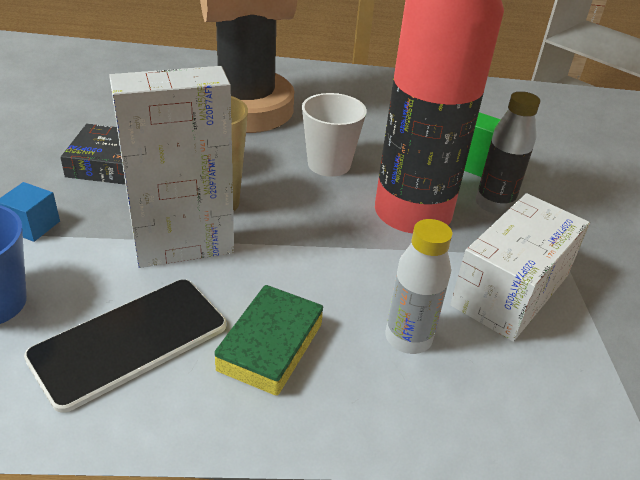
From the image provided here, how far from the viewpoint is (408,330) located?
1.813ft

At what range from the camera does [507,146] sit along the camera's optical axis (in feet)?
2.25

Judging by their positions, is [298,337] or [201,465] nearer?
[201,465]

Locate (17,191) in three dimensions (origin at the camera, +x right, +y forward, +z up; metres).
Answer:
(-0.301, 0.648, 0.048)

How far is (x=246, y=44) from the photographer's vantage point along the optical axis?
785 mm

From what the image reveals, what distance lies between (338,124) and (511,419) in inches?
14.12

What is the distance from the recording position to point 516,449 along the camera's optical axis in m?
0.50

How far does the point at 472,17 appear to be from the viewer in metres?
0.55

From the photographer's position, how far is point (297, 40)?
3.18m

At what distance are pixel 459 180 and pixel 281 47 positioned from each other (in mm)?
2590

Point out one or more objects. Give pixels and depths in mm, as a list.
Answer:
- cup [332,138]: 731 mm
- bottle [420,288]: 521 mm

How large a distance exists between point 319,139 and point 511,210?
232 millimetres

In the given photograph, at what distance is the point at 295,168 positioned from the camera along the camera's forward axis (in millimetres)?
782

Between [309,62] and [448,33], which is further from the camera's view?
[309,62]

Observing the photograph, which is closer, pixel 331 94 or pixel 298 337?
pixel 298 337

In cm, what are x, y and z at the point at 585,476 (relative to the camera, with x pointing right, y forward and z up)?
(19.9, 48.9, -17.7)

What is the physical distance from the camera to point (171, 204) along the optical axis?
0.59 m

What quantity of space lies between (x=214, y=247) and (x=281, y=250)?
68mm
